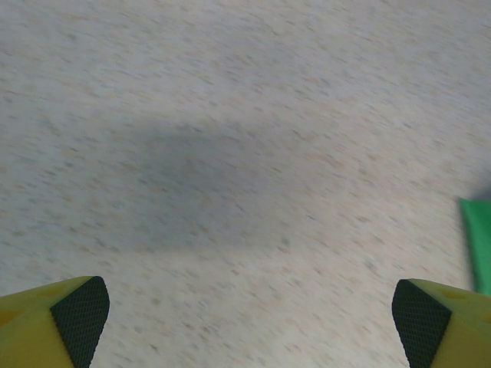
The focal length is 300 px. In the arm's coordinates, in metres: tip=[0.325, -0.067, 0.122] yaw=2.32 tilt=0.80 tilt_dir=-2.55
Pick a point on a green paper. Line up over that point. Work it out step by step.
Green paper: pixel (476, 211)
Spot straight below the gripper: (224, 286)
Offset right in the picture ≈ 0.194 m
Offset up in the picture ≈ 0.056 m
Picture right, in the arm's axes = (cos(yaw), sin(yaw)) = (cos(2.32), sin(2.32)) = (-0.681, 0.732)
Picture up, in the arm's axes = (-sin(yaw), cos(yaw)) = (-0.732, -0.681)
Move = offset right × picture right + offset up × picture up = 0.194 × (-0.681, 0.732) + 0.056 × (-0.732, -0.681) = (-0.173, 0.104) m
Target = tip + move = (0.325, -0.067) + (-0.173, 0.104) = (0.152, 0.037) m
Distance to move = √((-0.173)² + 0.104²) = 0.202 m
Already lined up (within 0.02 m)? 0.202 ≥ 0.02, so no
